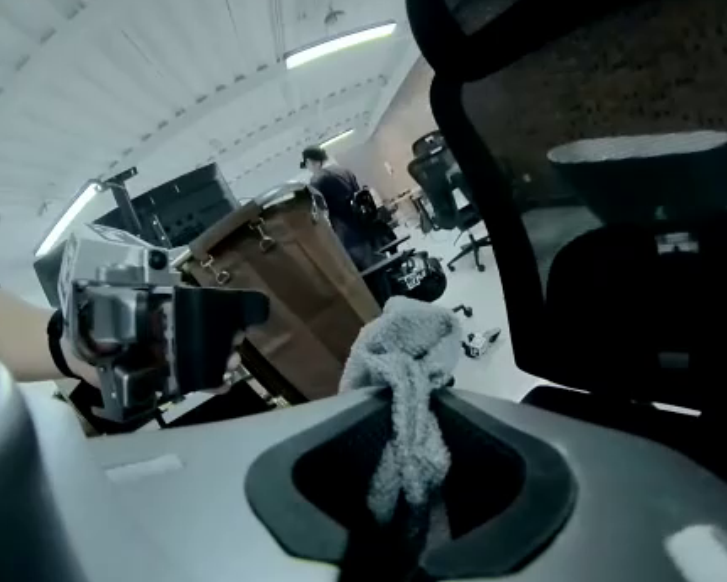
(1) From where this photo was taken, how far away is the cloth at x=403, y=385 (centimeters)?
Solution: Approximately 10.0 cm
